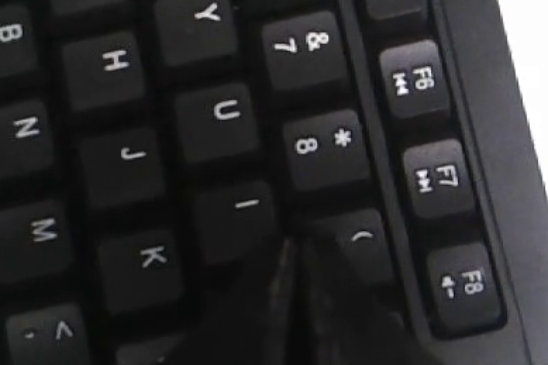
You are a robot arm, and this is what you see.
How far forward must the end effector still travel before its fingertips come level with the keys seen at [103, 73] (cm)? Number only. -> 2.6
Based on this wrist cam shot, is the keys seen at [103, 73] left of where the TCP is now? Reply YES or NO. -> YES
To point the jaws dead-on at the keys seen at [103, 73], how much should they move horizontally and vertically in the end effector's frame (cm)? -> left: 3.6, up: 3.7
